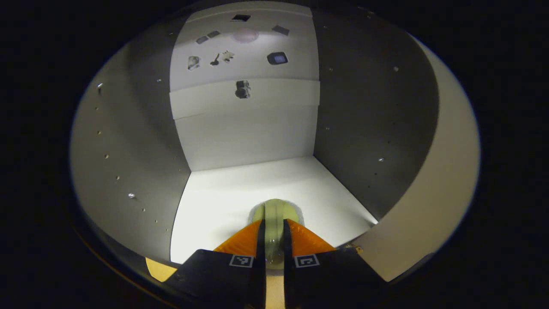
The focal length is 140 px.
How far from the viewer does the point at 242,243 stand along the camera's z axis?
8.5 centimetres

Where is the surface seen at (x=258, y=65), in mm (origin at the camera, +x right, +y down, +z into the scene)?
(-34, -229, 239)

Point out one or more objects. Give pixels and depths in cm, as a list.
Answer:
- white cabinet floor [240,189]: 26.6 cm

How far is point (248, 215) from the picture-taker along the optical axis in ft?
0.68

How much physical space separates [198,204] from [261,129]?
233mm

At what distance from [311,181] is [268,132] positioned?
16.2 centimetres

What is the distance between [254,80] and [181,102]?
0.17 metres

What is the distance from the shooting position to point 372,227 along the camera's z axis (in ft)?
0.49

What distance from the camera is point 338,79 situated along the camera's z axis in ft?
0.70

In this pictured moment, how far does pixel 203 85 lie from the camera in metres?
0.23

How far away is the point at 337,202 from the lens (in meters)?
0.22

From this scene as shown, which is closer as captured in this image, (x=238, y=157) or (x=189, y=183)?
(x=189, y=183)

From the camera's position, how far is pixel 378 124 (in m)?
0.16

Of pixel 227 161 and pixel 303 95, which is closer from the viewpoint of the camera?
pixel 303 95

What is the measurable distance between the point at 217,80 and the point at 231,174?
0.818 feet

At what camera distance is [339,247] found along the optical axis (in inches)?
5.52

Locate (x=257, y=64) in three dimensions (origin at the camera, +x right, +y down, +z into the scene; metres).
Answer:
(-0.035, -0.231, 0.238)

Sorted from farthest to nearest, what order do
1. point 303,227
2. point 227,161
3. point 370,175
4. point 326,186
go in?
1. point 227,161
2. point 326,186
3. point 370,175
4. point 303,227
